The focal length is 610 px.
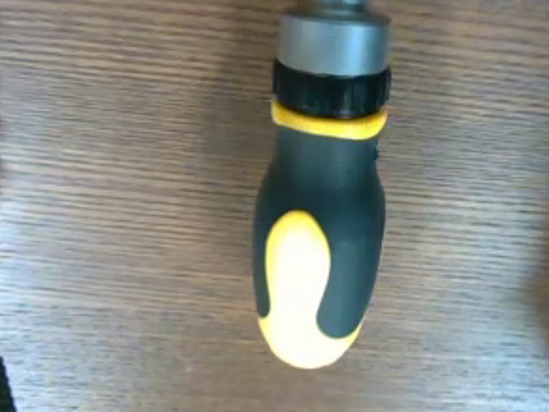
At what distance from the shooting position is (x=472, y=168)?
148 mm

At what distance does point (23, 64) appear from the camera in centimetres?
14.2

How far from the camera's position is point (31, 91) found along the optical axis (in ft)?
0.478

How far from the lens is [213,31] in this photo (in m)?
0.135

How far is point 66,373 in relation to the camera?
0.195 m

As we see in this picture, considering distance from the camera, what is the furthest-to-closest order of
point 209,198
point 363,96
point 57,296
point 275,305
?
point 57,296
point 209,198
point 275,305
point 363,96

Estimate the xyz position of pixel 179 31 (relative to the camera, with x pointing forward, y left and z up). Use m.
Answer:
(0.135, 0.021, 0.039)

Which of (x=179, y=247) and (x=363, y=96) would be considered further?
(x=179, y=247)

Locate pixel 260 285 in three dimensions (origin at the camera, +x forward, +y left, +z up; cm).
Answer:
(14.0, 0.3, -1.8)

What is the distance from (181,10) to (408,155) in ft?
0.207

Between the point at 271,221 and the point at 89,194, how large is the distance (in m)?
0.056

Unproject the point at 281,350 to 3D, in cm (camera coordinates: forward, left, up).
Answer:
(14.6, -0.2, -3.4)

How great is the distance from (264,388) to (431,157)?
0.300 feet

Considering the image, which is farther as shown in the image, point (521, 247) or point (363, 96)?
point (521, 247)

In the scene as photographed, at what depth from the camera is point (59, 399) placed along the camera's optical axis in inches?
7.91

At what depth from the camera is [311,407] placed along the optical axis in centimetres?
19.6

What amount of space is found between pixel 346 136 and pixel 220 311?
78mm

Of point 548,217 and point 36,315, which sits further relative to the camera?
point 36,315

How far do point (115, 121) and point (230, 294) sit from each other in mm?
58

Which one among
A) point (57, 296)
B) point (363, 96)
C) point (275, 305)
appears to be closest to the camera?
point (363, 96)

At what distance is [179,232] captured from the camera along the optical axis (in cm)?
16.4

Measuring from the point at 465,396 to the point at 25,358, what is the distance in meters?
0.135

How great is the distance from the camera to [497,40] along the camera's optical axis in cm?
13.2
